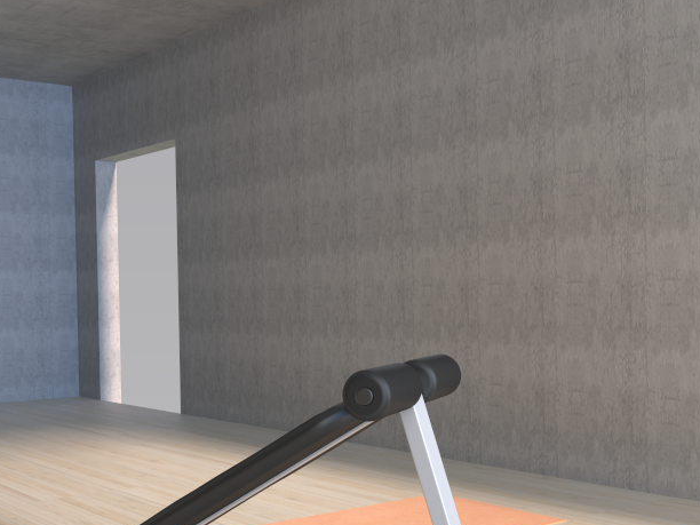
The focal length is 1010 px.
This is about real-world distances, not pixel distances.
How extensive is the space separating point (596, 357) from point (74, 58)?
528 centimetres

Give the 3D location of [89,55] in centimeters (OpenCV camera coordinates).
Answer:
(-203, -161, 802)

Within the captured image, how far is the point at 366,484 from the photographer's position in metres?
4.60

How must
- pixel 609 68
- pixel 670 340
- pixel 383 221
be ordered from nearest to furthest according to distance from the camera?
pixel 670 340 → pixel 609 68 → pixel 383 221

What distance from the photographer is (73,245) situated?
909 cm

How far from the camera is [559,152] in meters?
4.71

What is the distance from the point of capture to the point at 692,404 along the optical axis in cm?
413

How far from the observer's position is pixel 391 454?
17.9 feet

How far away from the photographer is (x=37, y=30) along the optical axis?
726cm

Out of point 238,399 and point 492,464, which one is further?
point 238,399

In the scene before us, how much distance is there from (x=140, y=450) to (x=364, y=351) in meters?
1.40

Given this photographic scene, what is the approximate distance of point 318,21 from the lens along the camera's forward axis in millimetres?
6213

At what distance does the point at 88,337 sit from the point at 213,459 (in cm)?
386

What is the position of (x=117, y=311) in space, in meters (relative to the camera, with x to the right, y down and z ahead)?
(-2.02, 0.43, 8.83)

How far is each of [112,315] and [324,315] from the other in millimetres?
3274

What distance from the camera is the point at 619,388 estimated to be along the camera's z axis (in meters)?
4.42

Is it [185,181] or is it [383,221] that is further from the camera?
[185,181]

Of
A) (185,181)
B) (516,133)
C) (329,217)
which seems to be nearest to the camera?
(516,133)

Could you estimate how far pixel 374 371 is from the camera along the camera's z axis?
1.59 m

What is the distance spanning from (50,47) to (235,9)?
1.76 m

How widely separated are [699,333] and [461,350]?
1393 millimetres

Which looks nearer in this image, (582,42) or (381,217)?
(582,42)

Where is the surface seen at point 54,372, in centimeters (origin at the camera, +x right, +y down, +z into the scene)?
(-261, 97, 894)
